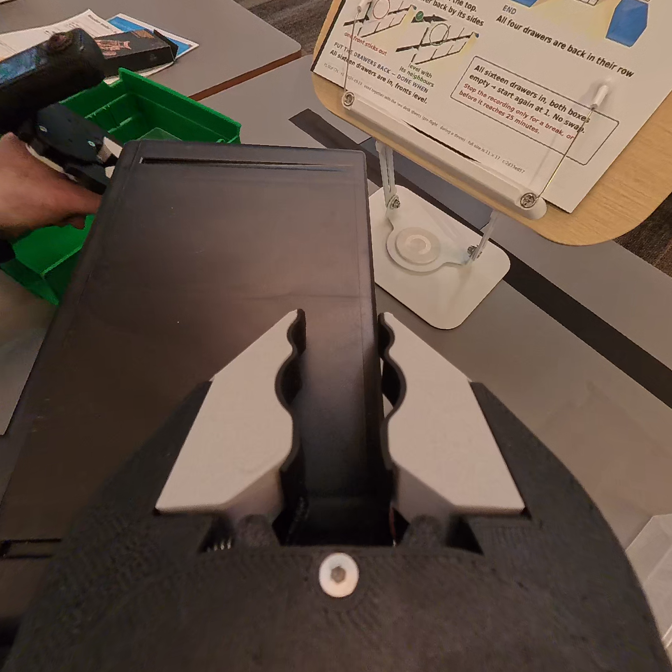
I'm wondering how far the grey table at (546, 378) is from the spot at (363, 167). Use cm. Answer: 32.3 centimeters.
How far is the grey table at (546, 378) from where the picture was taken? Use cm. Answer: 38.3 centimeters.
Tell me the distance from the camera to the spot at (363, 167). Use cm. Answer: 22.6 centimeters.
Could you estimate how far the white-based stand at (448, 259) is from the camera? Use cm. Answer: 45.1 centimeters.
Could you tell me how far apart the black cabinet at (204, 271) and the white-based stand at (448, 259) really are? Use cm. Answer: 35.9 centimeters.
